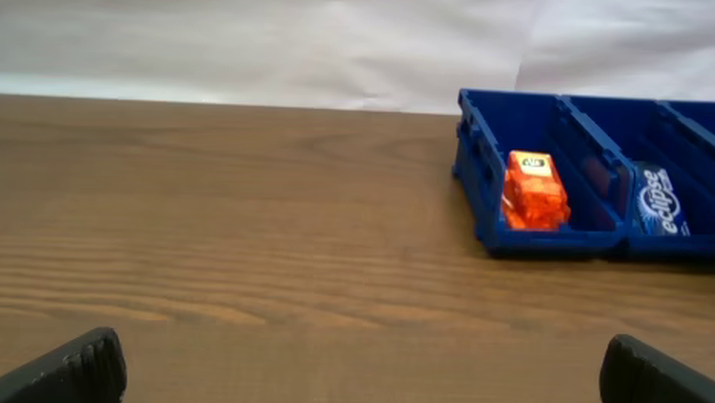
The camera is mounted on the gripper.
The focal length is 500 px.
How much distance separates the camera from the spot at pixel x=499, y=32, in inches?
It's about 22.8 in away.

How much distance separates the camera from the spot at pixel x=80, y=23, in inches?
It's about 22.5 in away.

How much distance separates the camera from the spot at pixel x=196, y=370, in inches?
It's about 11.8 in away.

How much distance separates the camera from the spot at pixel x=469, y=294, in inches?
It's about 14.5 in away.

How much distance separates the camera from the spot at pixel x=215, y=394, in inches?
It's about 11.3 in away.

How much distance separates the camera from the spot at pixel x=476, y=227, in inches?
It's about 16.8 in away.

